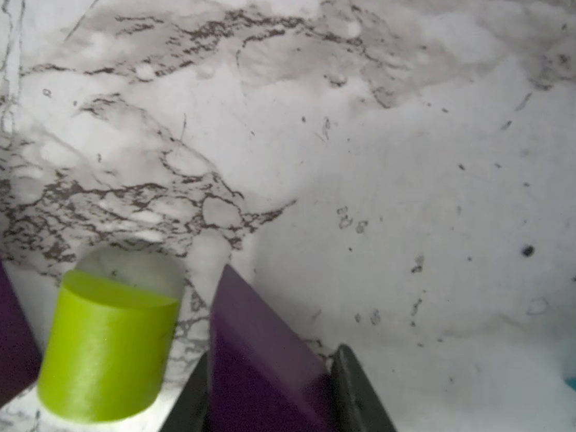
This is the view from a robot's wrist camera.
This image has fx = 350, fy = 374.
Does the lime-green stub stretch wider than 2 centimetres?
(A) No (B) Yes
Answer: B
